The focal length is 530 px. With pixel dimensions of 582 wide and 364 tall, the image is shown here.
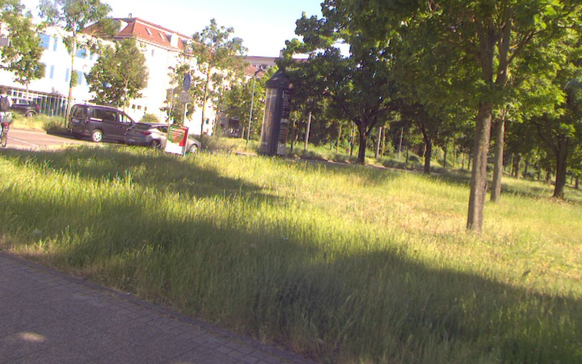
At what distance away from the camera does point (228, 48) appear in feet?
128

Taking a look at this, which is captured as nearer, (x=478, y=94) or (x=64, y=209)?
(x=64, y=209)

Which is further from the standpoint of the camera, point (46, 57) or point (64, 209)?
point (46, 57)

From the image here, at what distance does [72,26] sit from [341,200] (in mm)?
22326

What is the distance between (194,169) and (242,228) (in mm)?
8662

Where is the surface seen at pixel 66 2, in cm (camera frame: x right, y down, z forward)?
(-1211, -930, 2770)

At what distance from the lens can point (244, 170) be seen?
15321 millimetres

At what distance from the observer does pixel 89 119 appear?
26.0 m

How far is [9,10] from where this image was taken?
33.7 m

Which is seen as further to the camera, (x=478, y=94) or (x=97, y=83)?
(x=97, y=83)

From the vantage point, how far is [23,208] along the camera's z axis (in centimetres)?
611

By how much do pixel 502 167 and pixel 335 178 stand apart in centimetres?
574

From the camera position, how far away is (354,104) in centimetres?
2767

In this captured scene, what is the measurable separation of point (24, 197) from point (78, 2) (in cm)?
2495

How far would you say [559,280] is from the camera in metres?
7.20

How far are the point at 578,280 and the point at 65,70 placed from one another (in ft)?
222

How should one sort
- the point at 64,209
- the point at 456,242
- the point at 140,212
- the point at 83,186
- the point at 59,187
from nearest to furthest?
the point at 64,209, the point at 140,212, the point at 59,187, the point at 83,186, the point at 456,242

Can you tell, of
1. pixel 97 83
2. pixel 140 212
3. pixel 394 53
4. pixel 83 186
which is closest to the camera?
pixel 140 212

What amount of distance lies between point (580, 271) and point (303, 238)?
4417 mm

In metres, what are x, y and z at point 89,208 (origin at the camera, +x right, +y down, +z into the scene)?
(-2.34, 0.29, 6.09)

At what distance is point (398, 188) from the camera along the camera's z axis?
18.5 m

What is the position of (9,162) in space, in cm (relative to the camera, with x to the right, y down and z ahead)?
(-582, -40, 1075)

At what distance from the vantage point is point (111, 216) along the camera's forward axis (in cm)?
635
